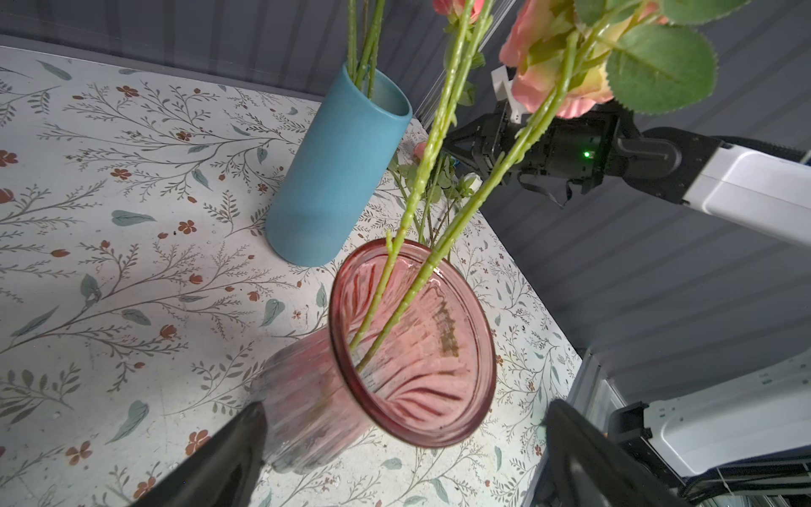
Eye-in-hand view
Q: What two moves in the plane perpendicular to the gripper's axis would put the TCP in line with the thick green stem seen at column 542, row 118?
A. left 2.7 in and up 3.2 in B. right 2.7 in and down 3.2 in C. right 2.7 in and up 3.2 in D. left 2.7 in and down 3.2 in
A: C
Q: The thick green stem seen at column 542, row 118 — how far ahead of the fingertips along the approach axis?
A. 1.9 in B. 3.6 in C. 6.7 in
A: B
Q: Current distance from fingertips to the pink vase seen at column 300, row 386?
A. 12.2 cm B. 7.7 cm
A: A
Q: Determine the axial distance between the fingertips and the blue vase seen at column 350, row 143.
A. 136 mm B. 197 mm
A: B
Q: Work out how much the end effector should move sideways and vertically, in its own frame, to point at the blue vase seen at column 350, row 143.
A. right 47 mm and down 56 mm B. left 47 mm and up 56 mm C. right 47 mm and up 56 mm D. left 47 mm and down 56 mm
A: B
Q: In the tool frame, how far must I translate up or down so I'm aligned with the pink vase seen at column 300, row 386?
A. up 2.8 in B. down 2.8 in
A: B
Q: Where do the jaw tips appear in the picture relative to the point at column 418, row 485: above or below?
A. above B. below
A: A
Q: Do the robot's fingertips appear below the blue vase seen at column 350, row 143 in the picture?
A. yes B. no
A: A
